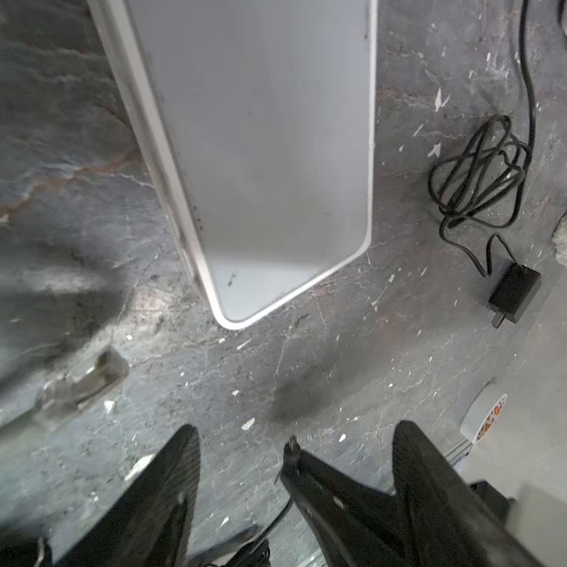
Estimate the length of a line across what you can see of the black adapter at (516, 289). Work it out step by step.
Actual size ~ 6.4 cm
Edges: (494, 325), (529, 268)
Apparent size = sqrt((529 - 494)**2 + (325 - 268)**2) = 67 px
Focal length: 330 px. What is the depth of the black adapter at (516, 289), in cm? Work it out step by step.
Depth = focal length * actual size / apparent size = 330 * 6.4 / 67 = 31.5 cm
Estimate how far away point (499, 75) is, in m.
0.189
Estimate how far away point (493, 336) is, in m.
0.419
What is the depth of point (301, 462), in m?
0.165
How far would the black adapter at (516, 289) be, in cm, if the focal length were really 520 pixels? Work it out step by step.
Depth = focal length * actual size / apparent size = 520 * 6.4 / 67 = 49.7 cm
